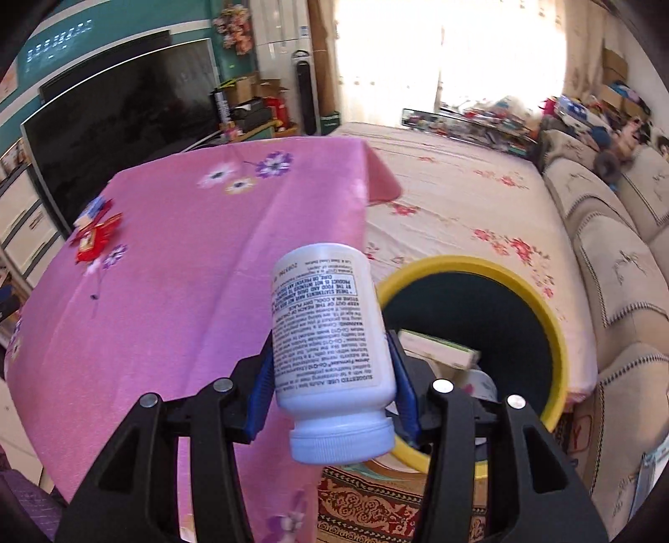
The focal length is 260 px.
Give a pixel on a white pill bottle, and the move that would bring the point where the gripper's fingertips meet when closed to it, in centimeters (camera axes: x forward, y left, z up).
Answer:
(330, 330), offset (-3.8, 0.1, 1.6)

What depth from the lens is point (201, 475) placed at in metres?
0.04

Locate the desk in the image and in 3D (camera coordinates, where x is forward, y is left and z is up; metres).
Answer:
[176, 293], at (0.210, 0.147, -0.018)

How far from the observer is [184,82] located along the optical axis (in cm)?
120.8

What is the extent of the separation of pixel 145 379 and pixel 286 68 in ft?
8.29

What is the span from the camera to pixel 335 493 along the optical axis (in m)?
0.56

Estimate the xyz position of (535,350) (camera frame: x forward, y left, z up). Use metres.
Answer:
(0.212, -0.230, -0.086)

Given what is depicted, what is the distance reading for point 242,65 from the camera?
169.7 centimetres

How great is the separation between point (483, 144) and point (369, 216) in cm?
156.7

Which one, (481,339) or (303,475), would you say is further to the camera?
(481,339)

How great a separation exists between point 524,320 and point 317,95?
2582 mm

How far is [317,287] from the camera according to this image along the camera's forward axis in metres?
0.10

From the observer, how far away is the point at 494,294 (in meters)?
0.26

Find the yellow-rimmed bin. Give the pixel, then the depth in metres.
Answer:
[540, 301], 0.216 metres

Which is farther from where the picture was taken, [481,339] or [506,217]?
[506,217]

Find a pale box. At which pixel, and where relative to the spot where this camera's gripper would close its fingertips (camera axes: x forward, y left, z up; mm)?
[439, 349], offset (87, -98, -33)

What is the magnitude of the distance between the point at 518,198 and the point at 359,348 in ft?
5.30

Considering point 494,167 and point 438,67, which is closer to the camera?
point 494,167

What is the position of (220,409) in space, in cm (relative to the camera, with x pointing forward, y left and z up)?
(6.5, 3.4, -4.1)

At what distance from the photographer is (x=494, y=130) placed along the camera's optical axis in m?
1.64

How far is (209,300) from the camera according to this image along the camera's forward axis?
20.2cm
